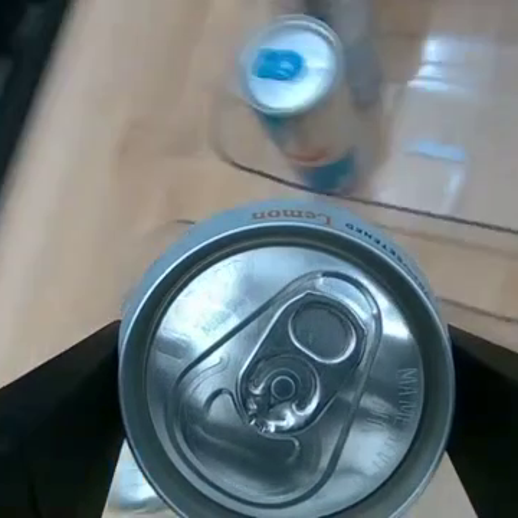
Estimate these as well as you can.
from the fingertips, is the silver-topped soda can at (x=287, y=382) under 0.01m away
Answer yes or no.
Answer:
No
